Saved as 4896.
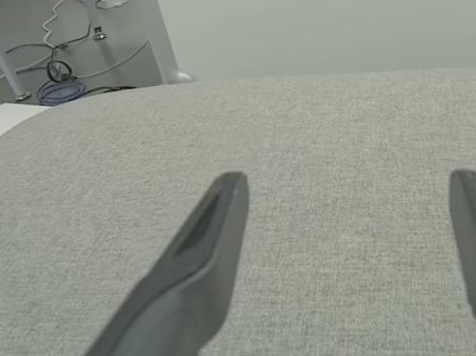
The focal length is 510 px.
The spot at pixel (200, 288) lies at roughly 3.2 inches from the camera.
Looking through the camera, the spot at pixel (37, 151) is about 14.9 inches away.
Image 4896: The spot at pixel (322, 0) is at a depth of 22.8 inches.
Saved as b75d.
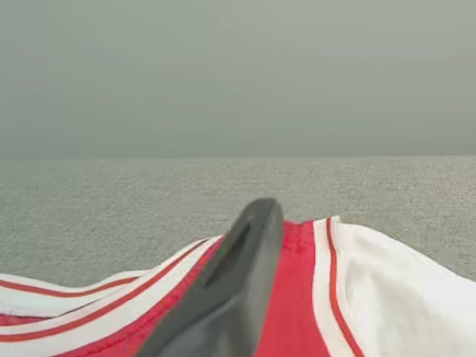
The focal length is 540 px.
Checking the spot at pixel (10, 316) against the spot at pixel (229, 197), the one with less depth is the spot at pixel (10, 316).
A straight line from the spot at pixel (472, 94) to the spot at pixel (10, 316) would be 19.0 inches long.
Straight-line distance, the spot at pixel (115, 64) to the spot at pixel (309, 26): 9.9 inches.
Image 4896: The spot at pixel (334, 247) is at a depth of 8.9 inches.
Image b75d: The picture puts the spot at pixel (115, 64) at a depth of 27.6 inches.
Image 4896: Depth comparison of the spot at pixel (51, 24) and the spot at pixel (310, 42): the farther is the spot at pixel (51, 24).
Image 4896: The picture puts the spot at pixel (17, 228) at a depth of 12.0 inches.
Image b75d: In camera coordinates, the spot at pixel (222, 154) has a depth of 28.7 inches.
